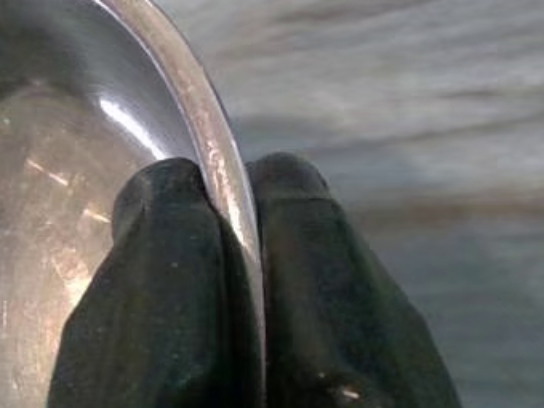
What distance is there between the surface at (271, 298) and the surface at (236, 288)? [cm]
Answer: 0.5
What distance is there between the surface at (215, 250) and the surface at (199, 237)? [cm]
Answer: 0.2
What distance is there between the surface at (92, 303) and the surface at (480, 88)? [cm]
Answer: 9.7
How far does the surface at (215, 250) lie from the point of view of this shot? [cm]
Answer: 7.0
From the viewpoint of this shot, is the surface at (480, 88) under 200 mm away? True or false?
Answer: True
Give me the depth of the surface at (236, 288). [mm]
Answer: 71
